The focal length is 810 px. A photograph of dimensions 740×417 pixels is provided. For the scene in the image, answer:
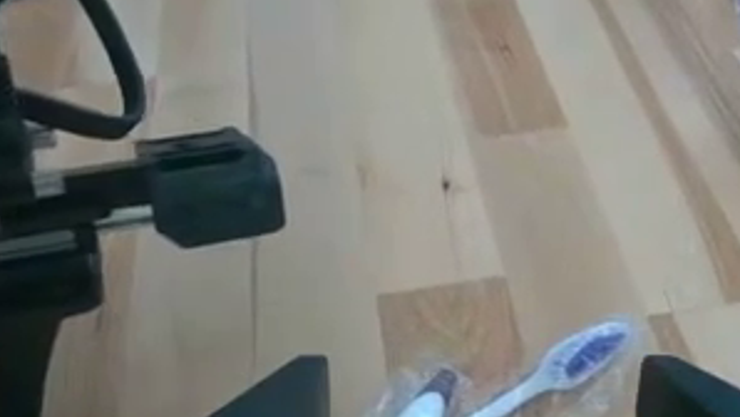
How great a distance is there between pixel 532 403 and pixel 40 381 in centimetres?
14.4

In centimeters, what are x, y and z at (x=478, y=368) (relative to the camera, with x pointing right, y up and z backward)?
(3.5, -5.2, -25.9)

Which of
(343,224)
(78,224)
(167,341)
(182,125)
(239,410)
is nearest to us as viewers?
(239,410)

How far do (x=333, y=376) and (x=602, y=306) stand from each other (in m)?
0.094

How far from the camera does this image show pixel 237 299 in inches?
11.37

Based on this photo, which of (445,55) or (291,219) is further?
(445,55)

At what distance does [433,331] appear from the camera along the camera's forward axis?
0.889 feet

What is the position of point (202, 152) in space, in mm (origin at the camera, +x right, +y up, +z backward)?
(-45, 15, -224)

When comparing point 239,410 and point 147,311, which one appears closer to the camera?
point 239,410

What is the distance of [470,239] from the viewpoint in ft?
0.975

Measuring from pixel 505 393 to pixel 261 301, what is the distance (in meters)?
0.092

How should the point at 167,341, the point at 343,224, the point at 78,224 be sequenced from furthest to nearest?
the point at 343,224
the point at 167,341
the point at 78,224

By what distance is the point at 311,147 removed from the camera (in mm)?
341

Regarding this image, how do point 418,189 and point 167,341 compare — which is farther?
point 418,189

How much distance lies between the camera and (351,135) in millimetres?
345

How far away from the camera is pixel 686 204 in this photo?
299 mm

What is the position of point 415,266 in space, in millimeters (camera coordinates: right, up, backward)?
(17, -21, -291)

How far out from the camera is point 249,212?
0.720 feet

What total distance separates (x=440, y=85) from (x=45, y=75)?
0.187 m

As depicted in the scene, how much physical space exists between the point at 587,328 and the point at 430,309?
2.11 inches

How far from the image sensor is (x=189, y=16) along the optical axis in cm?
41.8

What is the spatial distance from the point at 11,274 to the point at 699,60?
294mm

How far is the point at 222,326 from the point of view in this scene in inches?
11.05
